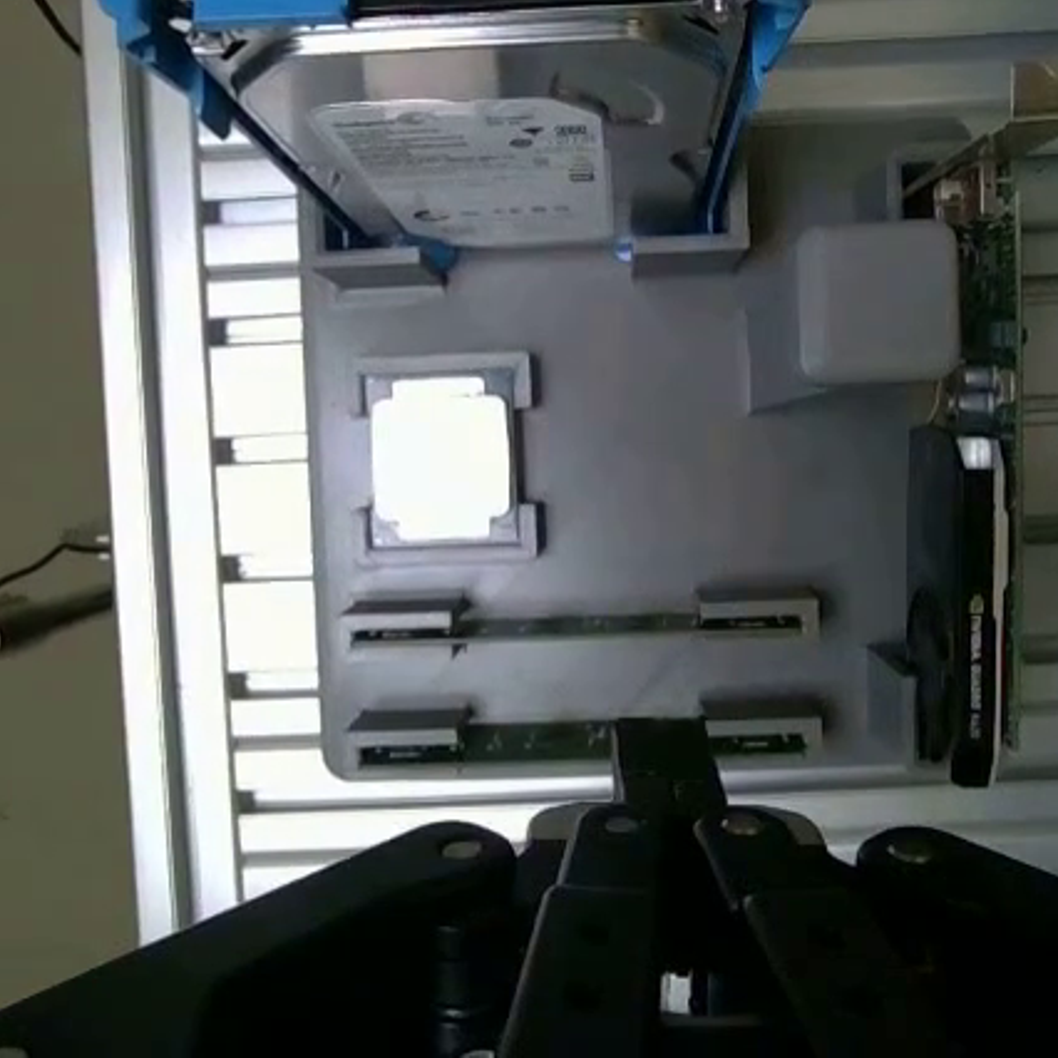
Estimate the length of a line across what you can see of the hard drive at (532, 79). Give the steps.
Actual span ≈ 10.8 cm
Edges: (195, 93), (763, 70)
Span in the image = √((763 − 195)² + (93 − 70)²) = 568 px
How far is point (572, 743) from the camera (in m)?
0.314
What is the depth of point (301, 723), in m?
0.327
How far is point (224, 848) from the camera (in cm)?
33.0
